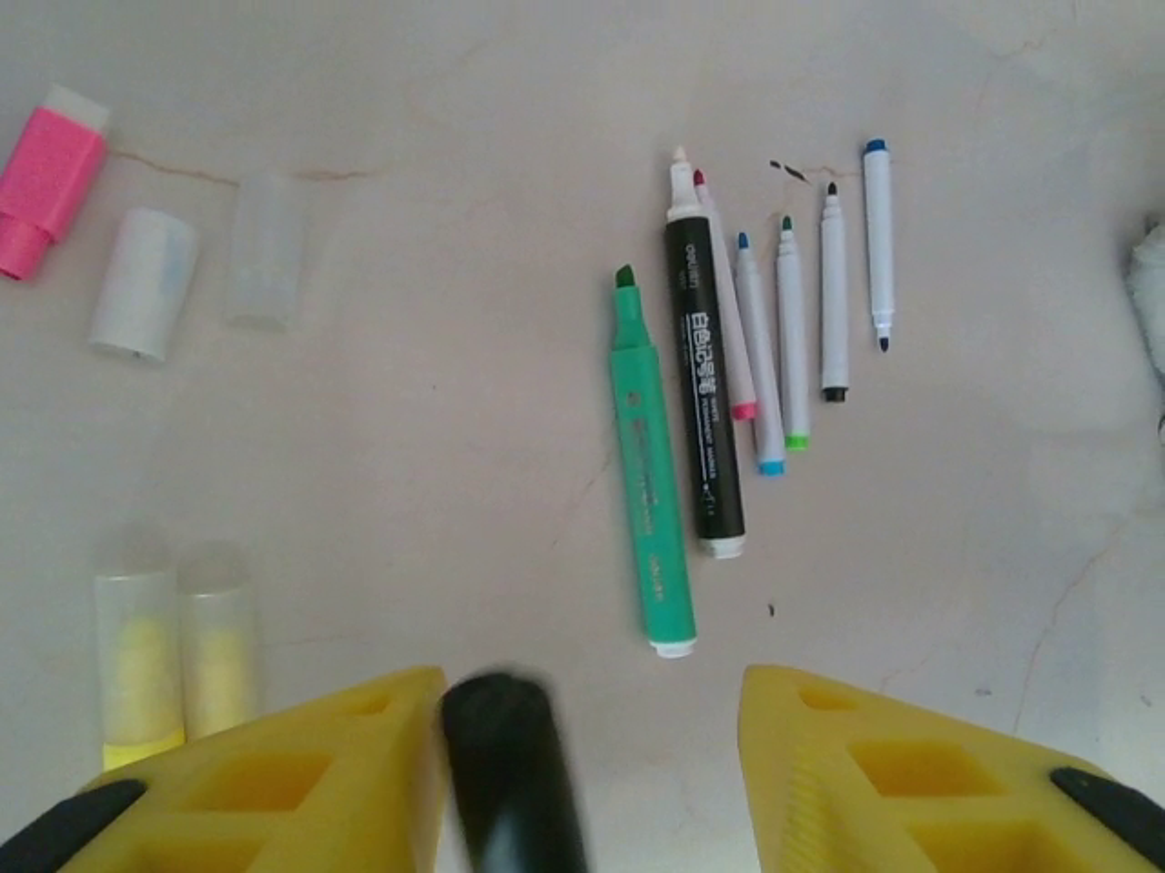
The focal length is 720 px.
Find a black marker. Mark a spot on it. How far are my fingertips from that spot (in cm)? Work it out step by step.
Where the fingertips would meet: at (595, 701), depth ≈ 9.4 cm
Black marker: at (688, 231), depth ≈ 23.5 cm
Ahead = object depth - fingertip depth = 23.5 - 9.4 = 14.1 cm
Right of the fingertips ≈ 3.3 cm
Down from the fingertips ≈ -10.2 cm
Total distance = √(ahead² + right² + down²) = √(14.1² + 3.3² + (-10.2)²) = 17.7 cm
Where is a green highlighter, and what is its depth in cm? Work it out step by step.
Location: (648, 473)
Edges: (620, 268), (674, 658)
Apparent size = √((674 - 620)² + (658 - 268)²) = 394 px
Physical size ≈ 12.5 cm
Distance from the camera = focal length × physical size / apparent size = 720 × 12.5 / 394 = 22.8 cm
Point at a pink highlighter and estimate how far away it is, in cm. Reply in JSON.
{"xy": [59, 155], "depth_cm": 14.8}
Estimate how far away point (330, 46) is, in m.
0.188
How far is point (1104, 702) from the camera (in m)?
0.389
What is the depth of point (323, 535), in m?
0.182
